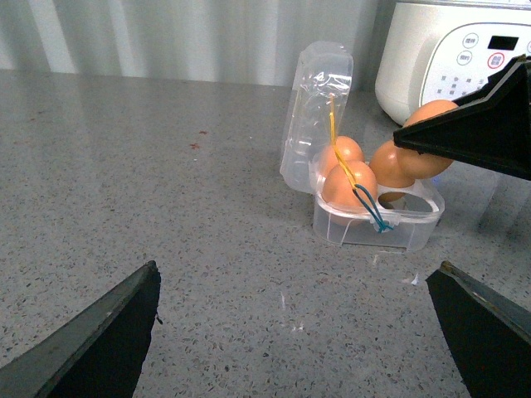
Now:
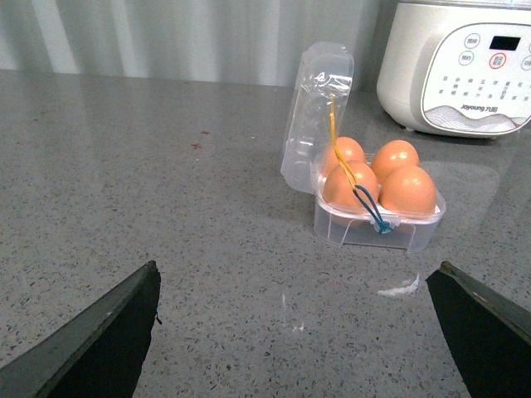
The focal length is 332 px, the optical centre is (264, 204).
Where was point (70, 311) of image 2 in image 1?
[67, 312]
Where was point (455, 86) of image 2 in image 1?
[454, 86]
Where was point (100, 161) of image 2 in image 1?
[98, 161]
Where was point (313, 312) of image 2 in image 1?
[311, 312]
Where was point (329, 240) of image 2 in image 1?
[329, 240]
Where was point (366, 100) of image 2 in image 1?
[364, 100]
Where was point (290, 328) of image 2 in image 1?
[289, 329]
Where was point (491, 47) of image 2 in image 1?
[489, 47]
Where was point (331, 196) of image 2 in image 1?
[330, 196]
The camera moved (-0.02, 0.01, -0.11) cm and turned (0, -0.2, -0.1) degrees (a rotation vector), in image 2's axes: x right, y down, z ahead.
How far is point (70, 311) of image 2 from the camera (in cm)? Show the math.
Match in image 1: (67, 312)
Lens distortion: small
With the camera's turn undone = (67, 312) rotated by (0, 0.2, 0.1) degrees = (68, 311)
Parallax in x = 68 - 70 = -2 px, too small to triangulate
Depth by eye ≈ 20.0 cm
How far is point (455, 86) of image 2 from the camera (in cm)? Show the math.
Match in image 1: (454, 86)
Lens distortion: small
With the camera's turn undone = (454, 86) rotated by (0, 0.2, 0.1) degrees = (456, 86)
Parallax in x = 456 - 455 = 1 px, too small to triangulate
Depth by eye ≈ 41.9 cm
